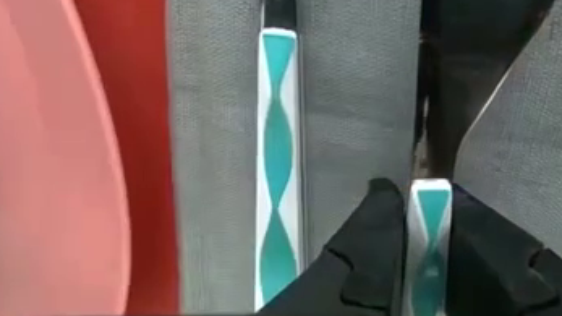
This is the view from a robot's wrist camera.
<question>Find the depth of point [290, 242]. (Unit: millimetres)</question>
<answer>approx. 109 mm</answer>
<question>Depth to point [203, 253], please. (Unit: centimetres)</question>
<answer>approx. 12.9 cm</answer>
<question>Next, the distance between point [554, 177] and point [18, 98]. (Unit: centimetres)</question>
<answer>approx. 12.8 cm</answer>
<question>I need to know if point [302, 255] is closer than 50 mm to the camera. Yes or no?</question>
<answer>no</answer>
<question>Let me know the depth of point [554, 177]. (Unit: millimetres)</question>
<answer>approx. 85 mm</answer>
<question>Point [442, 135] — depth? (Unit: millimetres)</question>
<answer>approx. 89 mm</answer>
